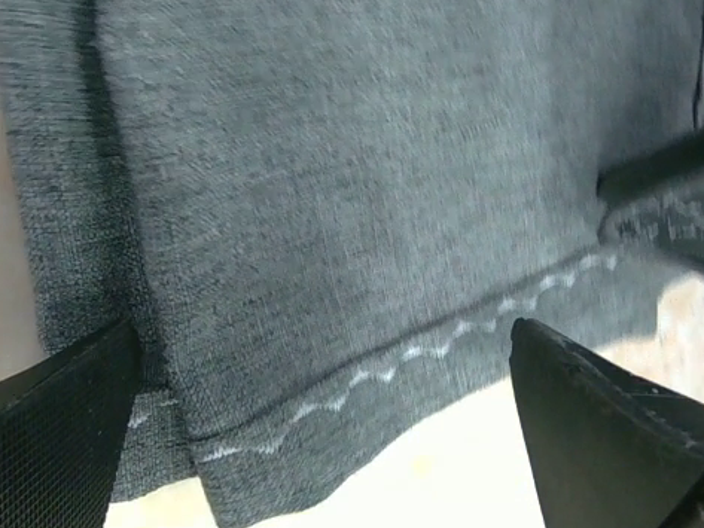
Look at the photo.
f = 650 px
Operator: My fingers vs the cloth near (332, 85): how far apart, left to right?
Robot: Right 2 mm
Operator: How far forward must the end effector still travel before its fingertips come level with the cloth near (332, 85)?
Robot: ~55 mm
